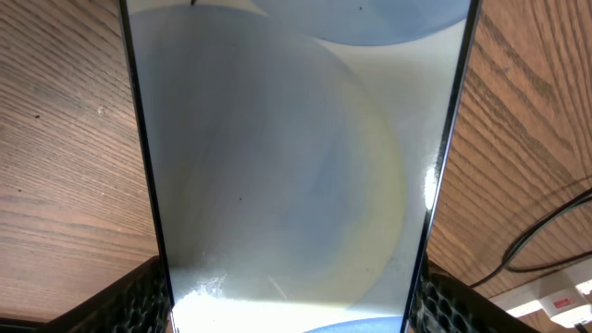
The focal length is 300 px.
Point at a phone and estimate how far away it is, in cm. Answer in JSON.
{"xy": [297, 92], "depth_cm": 6.6}
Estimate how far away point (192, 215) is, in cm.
7.7
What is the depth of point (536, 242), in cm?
34.7
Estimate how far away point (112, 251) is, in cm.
24.7
